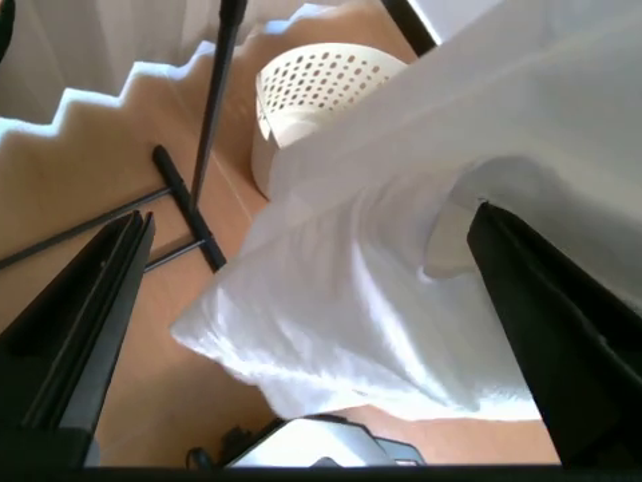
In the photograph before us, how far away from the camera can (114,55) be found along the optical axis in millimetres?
964

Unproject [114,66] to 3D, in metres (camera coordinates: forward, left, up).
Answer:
(0.990, 0.491, 0.416)

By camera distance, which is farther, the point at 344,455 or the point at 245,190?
the point at 245,190

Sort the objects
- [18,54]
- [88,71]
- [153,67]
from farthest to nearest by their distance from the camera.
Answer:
1. [153,67]
2. [88,71]
3. [18,54]

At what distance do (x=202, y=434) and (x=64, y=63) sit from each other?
0.914m

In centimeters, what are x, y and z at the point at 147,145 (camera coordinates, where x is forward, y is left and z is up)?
(110.8, 45.6, 25.2)

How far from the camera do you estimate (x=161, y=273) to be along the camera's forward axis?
104.6cm

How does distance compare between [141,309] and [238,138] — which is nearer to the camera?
[141,309]

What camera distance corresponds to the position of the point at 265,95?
1042 millimetres

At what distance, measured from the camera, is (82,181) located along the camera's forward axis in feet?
3.383

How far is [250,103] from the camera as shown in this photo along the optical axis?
1237 mm

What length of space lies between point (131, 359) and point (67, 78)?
689 mm

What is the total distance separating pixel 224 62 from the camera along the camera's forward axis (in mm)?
524

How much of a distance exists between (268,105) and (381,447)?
0.837 m

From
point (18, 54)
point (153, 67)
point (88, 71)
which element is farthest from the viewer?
point (153, 67)

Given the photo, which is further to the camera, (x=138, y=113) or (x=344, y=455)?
(x=138, y=113)

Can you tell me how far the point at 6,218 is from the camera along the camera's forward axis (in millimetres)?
952

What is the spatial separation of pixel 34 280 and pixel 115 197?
27.1 cm

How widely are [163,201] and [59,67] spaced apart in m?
0.387

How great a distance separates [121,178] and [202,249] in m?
0.275

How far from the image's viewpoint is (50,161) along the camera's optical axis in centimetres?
101.5

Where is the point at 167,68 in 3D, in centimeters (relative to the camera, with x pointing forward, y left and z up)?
(117.6, 42.7, 47.9)

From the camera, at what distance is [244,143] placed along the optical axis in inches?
47.23
